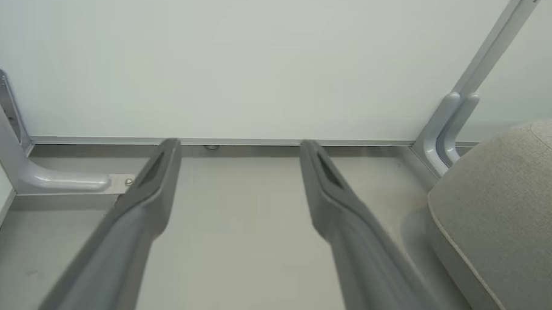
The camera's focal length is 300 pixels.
1. What's the depth of the surface at (376,152) in this frame? Round it. Use a full sentence.
The distance from the camera to the surface at (376,152) comes out to 90 cm.
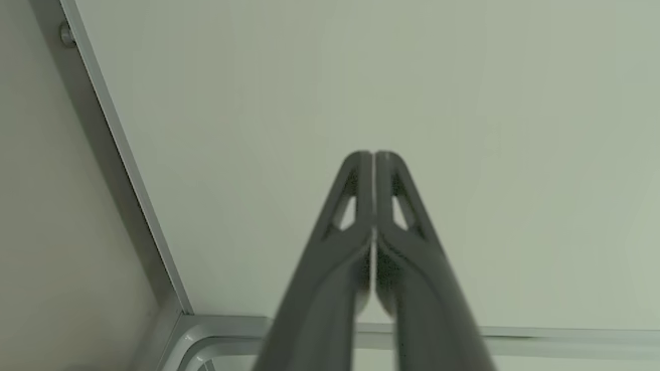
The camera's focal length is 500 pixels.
2. What's the depth of the surface at (650,1) in this frame? Round it. Use a full sentence.
The distance from the camera to the surface at (650,1) comes out to 48 cm.
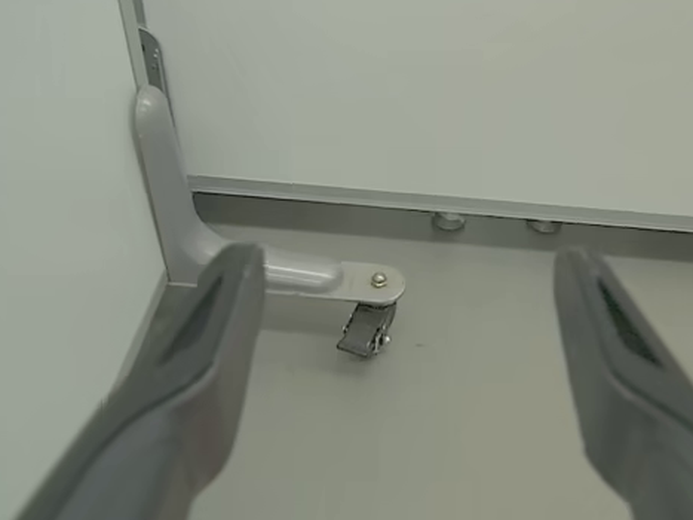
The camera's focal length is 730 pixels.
3. What's the depth of the surface at (214,204) in this frame? Round it. Use a full sentence.
The distance from the camera to the surface at (214,204) comes out to 81 cm.
